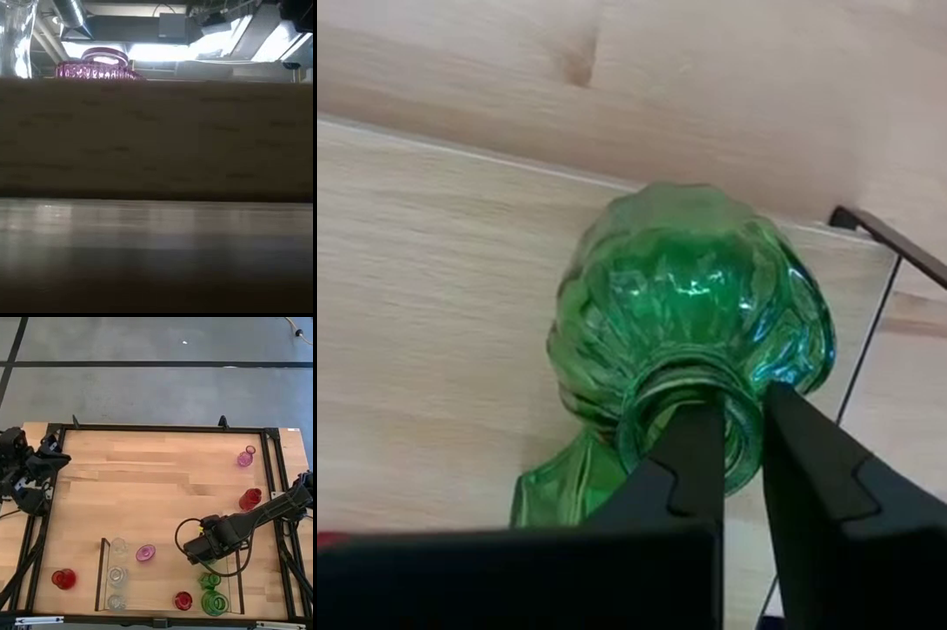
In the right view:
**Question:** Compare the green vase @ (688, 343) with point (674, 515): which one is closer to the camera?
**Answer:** Point (674, 515).

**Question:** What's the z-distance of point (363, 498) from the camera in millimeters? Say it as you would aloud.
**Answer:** One hundred ninety-eight millimetres.

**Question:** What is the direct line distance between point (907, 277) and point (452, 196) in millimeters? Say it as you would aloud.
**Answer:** One hundred sixty-six millimetres.

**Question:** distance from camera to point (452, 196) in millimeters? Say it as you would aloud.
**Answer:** One hundred fifty-nine millimetres.

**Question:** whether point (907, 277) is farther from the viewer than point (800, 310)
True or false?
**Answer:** True.

